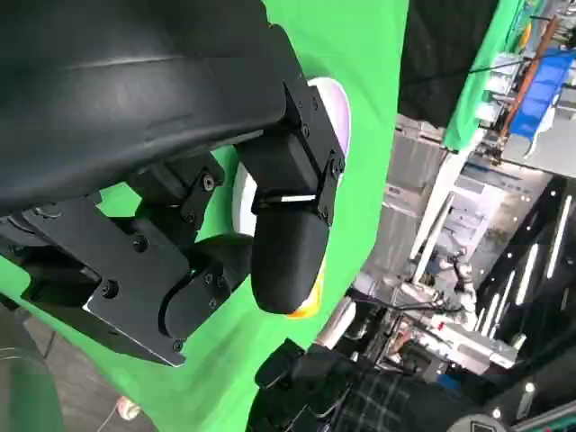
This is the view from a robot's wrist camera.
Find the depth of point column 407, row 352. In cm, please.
294.5
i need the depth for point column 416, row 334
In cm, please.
294.7
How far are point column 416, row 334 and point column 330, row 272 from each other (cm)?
263.4
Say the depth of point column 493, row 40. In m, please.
0.844
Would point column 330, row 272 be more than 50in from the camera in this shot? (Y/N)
N.
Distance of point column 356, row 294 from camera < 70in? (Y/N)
N.
